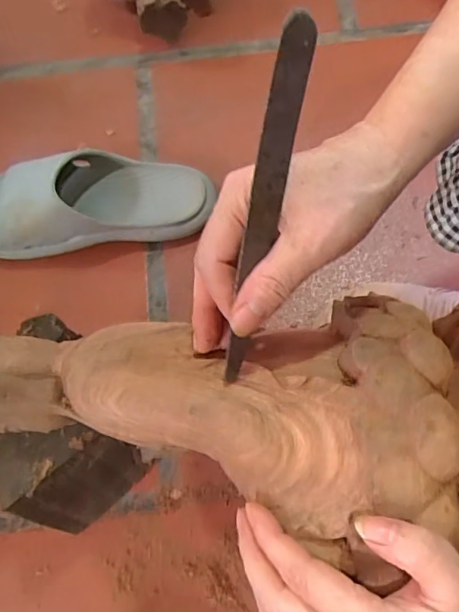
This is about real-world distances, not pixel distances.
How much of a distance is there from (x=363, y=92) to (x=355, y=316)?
422 millimetres

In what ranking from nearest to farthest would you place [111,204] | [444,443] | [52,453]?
[444,443] → [52,453] → [111,204]

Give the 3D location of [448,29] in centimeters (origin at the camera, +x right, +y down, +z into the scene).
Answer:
(10.7, -13.5, 24.8)

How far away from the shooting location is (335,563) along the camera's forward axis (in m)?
0.255

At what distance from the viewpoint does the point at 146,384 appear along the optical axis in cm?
27.4

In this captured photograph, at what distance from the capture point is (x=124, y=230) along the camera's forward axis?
52.8cm

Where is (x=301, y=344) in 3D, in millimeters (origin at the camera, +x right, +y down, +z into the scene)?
(45, 24, 311)

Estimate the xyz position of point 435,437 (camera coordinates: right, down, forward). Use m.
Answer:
(0.102, 0.065, 0.242)

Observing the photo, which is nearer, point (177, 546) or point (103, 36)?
point (177, 546)

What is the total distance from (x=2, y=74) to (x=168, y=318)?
365mm

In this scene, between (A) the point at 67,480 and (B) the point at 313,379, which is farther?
(A) the point at 67,480

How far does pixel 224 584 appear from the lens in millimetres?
428

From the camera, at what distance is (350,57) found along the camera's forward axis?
0.623m

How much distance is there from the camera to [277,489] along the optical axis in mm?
269

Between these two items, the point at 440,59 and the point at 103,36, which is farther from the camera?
the point at 103,36

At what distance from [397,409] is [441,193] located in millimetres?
144

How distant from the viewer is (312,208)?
24.4 cm

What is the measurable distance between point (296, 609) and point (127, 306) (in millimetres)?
358

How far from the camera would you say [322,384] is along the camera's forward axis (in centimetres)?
27.6

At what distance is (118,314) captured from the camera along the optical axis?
1.759ft

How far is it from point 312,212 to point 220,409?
11.1 centimetres

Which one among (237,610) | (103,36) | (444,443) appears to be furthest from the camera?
(103,36)

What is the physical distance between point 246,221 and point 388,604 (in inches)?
7.59
